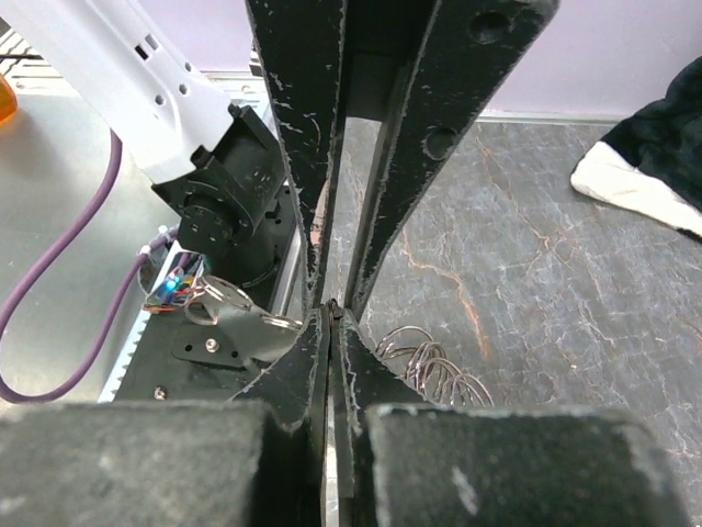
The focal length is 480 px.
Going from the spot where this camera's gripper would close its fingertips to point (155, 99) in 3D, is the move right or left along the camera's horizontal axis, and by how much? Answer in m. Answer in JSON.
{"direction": "left", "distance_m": 0.110}

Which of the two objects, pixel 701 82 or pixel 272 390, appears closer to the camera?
pixel 272 390

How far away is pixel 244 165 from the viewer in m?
0.320

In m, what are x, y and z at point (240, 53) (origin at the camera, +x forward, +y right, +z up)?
(0.606, -0.143, 0.271)

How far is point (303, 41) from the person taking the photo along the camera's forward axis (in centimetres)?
10.0

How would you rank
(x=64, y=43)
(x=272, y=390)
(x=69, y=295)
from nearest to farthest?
(x=272, y=390), (x=64, y=43), (x=69, y=295)

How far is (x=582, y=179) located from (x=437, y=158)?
0.383 m

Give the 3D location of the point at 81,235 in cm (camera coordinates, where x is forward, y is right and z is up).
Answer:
(47.2, -27.5, 2.9)

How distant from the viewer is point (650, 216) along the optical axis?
43.8 cm

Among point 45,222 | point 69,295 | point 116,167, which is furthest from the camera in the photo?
point 45,222

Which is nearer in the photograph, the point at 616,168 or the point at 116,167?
the point at 116,167

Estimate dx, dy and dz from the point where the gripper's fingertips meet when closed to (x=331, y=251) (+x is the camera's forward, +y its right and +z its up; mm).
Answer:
(292, -12, 28)

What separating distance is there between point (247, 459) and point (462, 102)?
99 millimetres

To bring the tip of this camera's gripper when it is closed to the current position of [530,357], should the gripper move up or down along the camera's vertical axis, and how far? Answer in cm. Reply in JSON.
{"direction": "down", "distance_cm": 5.5}

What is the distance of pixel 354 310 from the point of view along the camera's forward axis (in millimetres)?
161

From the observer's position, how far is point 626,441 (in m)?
0.032

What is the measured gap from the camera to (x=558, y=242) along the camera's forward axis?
429 millimetres

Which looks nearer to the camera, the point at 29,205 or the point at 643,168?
the point at 643,168

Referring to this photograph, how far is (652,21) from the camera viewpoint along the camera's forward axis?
1.656ft

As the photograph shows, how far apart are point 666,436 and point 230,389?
31.1 cm

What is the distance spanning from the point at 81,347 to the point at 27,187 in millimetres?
246

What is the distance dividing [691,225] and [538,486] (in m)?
0.481

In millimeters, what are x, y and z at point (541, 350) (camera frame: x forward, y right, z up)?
(369, 146, -67)

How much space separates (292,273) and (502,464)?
0.403m

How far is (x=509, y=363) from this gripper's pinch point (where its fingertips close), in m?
0.257

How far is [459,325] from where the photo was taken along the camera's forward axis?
38.7 centimetres

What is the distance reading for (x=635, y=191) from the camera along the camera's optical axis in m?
0.438
